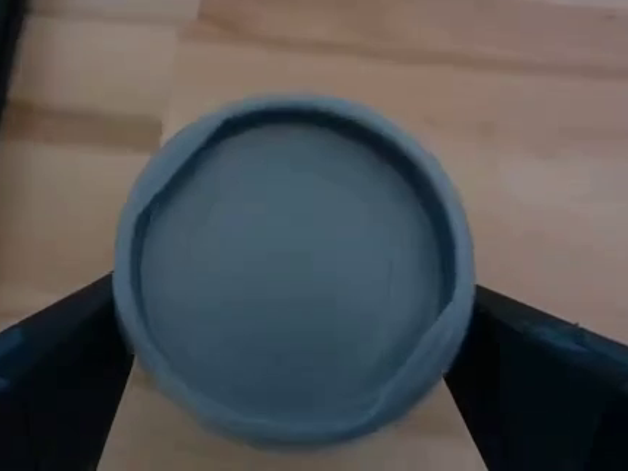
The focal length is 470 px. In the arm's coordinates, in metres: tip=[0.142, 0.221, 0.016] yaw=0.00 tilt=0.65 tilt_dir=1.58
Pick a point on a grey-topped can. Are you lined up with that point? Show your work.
Grey-topped can: at (290, 258)
Going straight down, the gripper lands at: (290, 296)
Gap right in the image ~ -0.002 m
Gap up in the image ~ 0.004 m
Image right, in the arm's axes = (cos(yaw), sin(yaw)) = (cos(0.00), sin(0.00)) = (1.000, 0.000)
Image up, in the arm's axes = (-sin(yaw), cos(yaw)) = (0.000, 1.000)
Move = gap right * image right + gap up * image up = -0.002 * (1.000, 0.000) + 0.004 * (0.000, 1.000) = (-0.002, 0.004) m
New position = tip + move = (0.142, 0.221) + (-0.002, 0.004) = (0.140, 0.225) m
Distance to move = sqrt((-0.002)**2 + 0.004**2) = 0.004 m
Lined up (within 0.02 m)? 0.004 < 0.02, so yes
